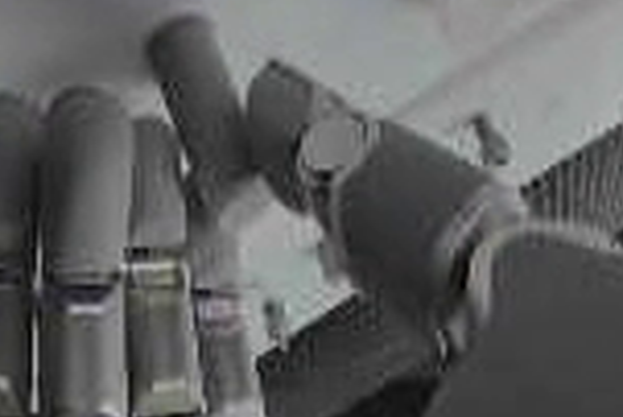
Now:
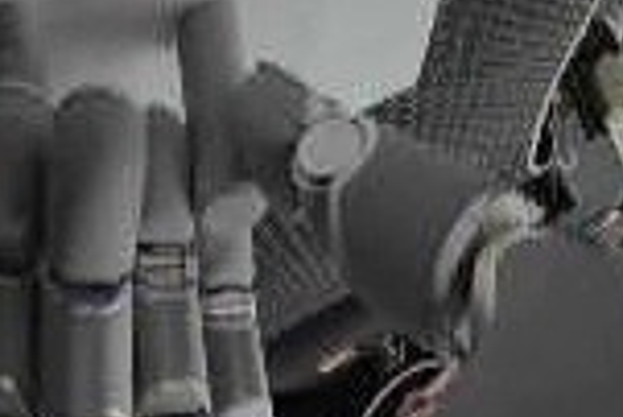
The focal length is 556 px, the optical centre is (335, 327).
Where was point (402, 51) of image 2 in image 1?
out of view
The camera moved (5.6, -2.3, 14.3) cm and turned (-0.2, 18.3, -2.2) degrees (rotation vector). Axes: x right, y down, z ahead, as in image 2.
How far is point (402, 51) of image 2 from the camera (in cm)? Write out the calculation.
In image 1: out of view, so can't triangulate
Depth by eye ≈ 20.8 cm
